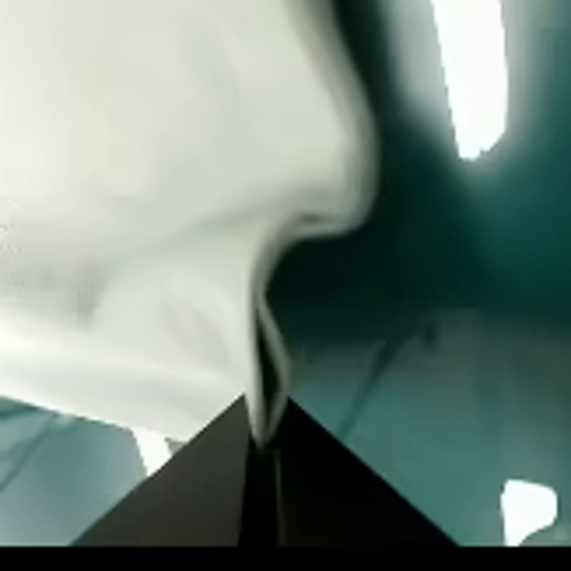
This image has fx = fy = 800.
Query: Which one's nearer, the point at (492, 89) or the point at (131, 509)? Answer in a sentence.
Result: The nearer to the camera, of the point at (492, 89) and the point at (131, 509), is the point at (131, 509).
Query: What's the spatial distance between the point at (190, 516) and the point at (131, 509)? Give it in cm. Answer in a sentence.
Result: The point at (131, 509) lies at a distance from the point at (190, 516) of about 0.9 cm.
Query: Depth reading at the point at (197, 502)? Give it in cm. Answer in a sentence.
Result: The estimated depth of the point at (197, 502) from the camera is 11.5 cm.
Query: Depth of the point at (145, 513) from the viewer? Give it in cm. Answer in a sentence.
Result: Measured from the camera, the point at (145, 513) is 11.0 cm away.
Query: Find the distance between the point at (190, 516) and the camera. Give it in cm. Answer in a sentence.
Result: The point at (190, 516) sits 11.0 cm from the camera.
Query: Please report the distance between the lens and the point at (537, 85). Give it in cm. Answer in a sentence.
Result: The camera sees the point at (537, 85) at a depth of 13.0 cm.
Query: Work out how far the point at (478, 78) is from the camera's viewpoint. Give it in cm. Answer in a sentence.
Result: The distance between the lens and the point at (478, 78) is 13.2 cm.
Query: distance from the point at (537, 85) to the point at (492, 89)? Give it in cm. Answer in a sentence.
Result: The distance from the point at (537, 85) to the point at (492, 89) is 0.7 cm.
